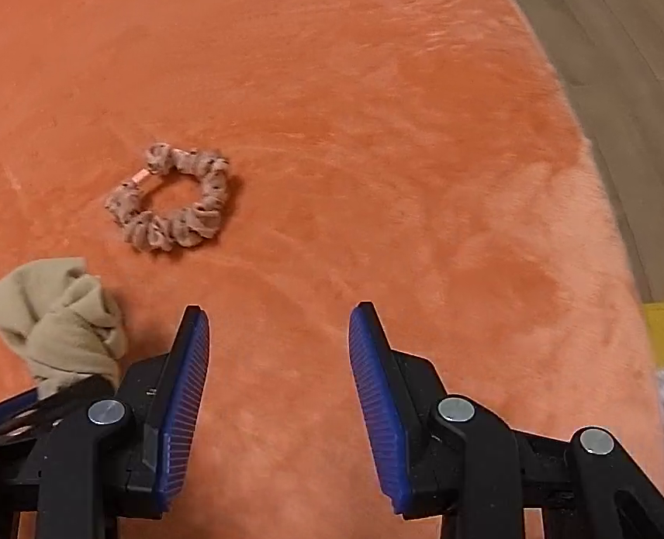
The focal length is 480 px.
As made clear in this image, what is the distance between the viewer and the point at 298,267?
9.10 inches

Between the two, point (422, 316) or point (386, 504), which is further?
point (422, 316)

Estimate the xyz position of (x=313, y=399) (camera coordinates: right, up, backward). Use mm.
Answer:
(-7, -56, -204)

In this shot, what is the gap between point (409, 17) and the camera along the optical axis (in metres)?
0.294

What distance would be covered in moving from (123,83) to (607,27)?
1.066 meters

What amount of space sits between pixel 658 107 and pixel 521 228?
2.796 ft

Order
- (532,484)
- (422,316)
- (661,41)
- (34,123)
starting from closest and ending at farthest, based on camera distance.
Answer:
(532,484), (422,316), (34,123), (661,41)

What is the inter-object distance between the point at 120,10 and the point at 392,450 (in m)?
0.451

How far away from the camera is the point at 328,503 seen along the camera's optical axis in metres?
0.183

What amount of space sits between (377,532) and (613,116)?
89.6cm

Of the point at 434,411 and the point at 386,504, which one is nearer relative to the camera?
the point at 434,411

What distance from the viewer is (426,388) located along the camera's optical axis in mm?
94

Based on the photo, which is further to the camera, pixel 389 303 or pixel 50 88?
pixel 50 88

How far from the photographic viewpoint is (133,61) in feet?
1.087

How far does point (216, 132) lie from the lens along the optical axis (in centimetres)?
27.9

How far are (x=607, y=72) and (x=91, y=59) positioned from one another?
3.129 ft

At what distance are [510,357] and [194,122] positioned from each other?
0.229m

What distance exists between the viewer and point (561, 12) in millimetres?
921

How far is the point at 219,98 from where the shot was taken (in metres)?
0.291

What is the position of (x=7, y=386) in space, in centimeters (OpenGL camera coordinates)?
(-18.5, -7.6, -22.9)

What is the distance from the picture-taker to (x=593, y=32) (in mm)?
880

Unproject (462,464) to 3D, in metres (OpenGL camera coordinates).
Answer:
(0.022, -0.033, -0.074)

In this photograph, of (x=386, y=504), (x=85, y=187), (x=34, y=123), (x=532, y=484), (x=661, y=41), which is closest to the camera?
(x=532, y=484)
